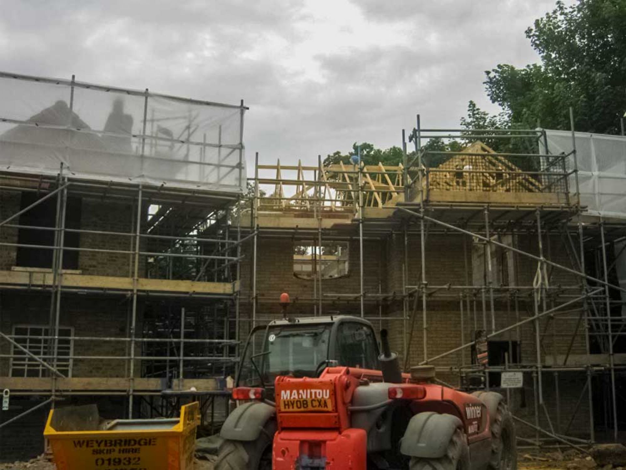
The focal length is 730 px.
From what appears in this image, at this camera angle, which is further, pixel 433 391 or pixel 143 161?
pixel 143 161

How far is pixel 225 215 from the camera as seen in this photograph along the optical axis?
58.1 ft

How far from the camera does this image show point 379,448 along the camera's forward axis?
8.09m

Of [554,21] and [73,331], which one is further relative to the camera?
[554,21]

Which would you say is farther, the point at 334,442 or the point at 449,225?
the point at 449,225

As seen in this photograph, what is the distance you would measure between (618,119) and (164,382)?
17735 mm

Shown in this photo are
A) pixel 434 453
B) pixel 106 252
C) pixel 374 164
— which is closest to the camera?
pixel 434 453

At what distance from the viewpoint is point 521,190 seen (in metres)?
17.7

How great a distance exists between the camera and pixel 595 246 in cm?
1981

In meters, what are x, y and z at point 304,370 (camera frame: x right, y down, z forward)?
(-0.10, 1.59, 8.61)

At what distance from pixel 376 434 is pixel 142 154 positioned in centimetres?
1006

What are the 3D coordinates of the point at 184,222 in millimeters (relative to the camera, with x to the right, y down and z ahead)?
(-3315, -323, 18891)

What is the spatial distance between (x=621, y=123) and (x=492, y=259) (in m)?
5.62

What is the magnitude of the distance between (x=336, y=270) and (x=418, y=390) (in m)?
13.6

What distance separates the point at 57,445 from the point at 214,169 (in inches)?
337

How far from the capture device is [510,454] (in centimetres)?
1115

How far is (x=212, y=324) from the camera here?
1875 cm

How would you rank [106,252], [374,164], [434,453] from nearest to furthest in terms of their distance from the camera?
[434,453], [106,252], [374,164]

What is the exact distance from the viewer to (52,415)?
9867 millimetres

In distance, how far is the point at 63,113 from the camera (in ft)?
52.1

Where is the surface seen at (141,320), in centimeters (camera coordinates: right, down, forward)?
(-396, 196, 1688)

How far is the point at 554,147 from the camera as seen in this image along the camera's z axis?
58.1 ft

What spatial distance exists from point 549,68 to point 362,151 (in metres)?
15.7
